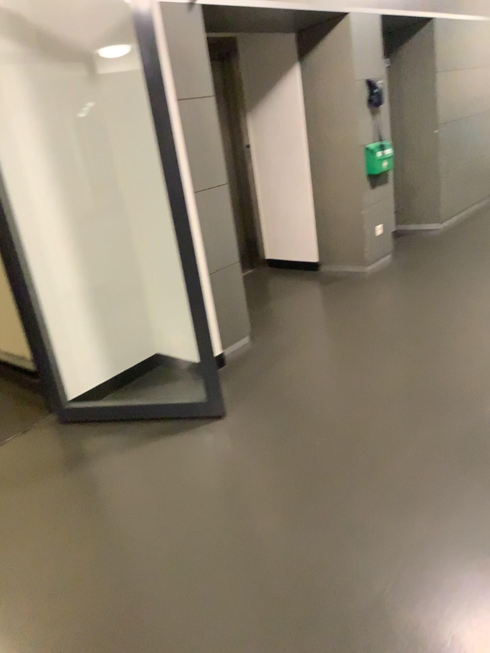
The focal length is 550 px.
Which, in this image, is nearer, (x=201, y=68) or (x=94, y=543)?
(x=94, y=543)

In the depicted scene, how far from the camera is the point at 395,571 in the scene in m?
1.76

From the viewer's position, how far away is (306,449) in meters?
2.48

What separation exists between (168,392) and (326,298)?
168 cm

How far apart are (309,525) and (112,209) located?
2128 mm

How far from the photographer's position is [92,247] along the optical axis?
10.4 feet

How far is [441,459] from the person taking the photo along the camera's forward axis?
7.41 feet

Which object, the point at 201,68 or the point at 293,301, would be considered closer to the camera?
the point at 201,68

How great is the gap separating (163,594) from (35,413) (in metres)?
1.75

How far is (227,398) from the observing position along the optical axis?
3.04m

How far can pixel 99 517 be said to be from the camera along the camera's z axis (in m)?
2.25

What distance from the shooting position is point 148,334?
3516 mm

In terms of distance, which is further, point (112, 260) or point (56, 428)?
point (112, 260)

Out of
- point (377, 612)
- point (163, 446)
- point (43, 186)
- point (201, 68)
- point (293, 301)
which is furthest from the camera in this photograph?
point (293, 301)

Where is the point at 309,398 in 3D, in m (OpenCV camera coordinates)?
(0.35, 0.42, 2.90)

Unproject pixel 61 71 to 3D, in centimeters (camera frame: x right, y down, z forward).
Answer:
(-97, -132, 290)

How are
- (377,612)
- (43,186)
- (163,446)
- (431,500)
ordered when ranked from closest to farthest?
(377,612), (431,500), (163,446), (43,186)

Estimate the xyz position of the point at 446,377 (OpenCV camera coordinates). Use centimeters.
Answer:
(106, 31, 286)

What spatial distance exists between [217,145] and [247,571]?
2484mm

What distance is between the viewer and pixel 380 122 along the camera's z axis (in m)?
4.60

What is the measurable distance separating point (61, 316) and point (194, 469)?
1.20 metres

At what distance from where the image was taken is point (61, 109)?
2918 millimetres

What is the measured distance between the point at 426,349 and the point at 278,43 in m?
3.05
